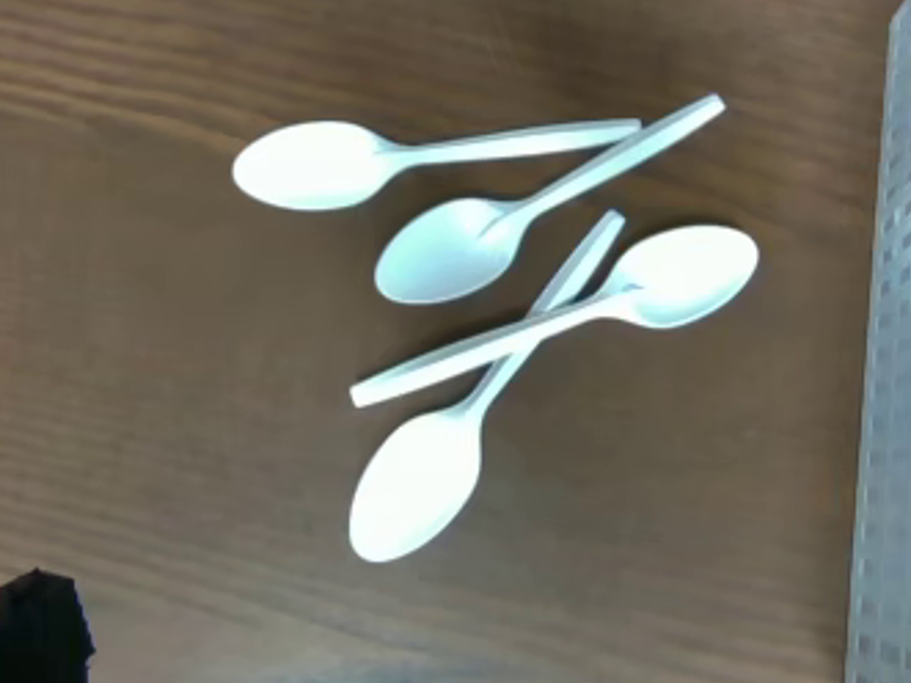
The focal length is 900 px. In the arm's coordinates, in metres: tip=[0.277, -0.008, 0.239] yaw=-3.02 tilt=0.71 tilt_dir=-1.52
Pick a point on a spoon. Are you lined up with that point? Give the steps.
Spoon: at (686, 268)
Where the gripper would land if it went straight down: (447, 563)
Error right in the image ≈ 0.094 m
Error up in the image ≈ 0.114 m
Image right, in the arm's axes = (cos(yaw), sin(yaw)) = (cos(-3.02), sin(-3.02)) = (-0.993, -0.121)
Image up, in the arm's axes = (-sin(yaw), cos(yaw)) = (0.121, -0.993)
Move = error right × image right + error up × image up = 0.094 × (-0.993, -0.121) + 0.114 × (0.121, -0.993) = (-0.080, -0.125) m
New position = tip + move = (0.277, -0.008) + (-0.080, -0.125) = (0.197, -0.133) m
Length of the move = √((-0.080)² + (-0.125)²) = 0.148 m
Lined up (within 0.02 m)? 0.148 ≥ 0.02, so no
